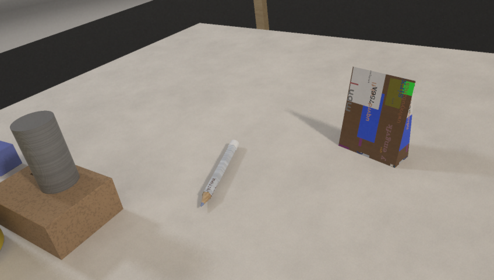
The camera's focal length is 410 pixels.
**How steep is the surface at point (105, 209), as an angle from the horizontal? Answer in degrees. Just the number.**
90

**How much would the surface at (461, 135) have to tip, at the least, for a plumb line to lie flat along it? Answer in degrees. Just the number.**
90

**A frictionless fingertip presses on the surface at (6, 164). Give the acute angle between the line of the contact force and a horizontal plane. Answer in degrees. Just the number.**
0

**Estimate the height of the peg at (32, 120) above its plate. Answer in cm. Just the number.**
6.1

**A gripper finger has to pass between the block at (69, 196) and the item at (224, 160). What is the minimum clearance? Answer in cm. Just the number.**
7.2

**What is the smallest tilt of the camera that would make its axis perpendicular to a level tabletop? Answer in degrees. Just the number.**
59

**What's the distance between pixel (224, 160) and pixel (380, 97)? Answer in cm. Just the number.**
15.7

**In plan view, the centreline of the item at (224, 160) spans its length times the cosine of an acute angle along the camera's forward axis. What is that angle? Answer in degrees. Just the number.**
20

